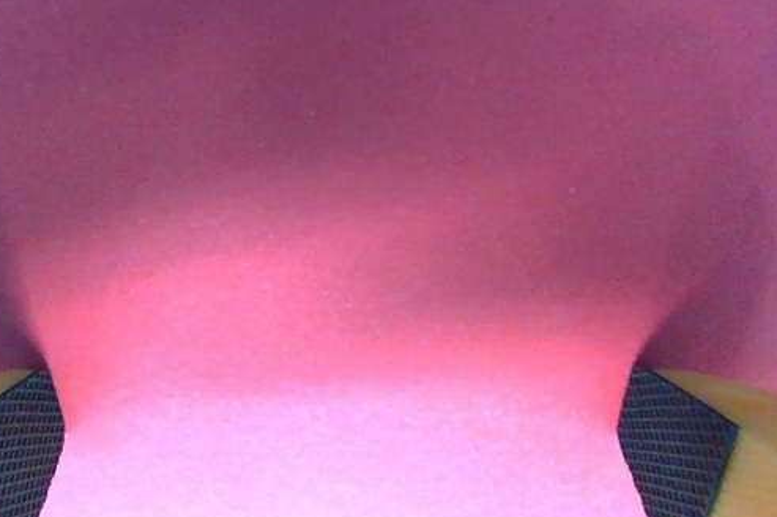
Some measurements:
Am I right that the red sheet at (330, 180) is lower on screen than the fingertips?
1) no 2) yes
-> 1) no
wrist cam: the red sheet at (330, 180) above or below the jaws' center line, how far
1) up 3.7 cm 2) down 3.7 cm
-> 1) up 3.7 cm
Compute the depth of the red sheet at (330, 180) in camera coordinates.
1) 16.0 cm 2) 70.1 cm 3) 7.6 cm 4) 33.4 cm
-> 3) 7.6 cm
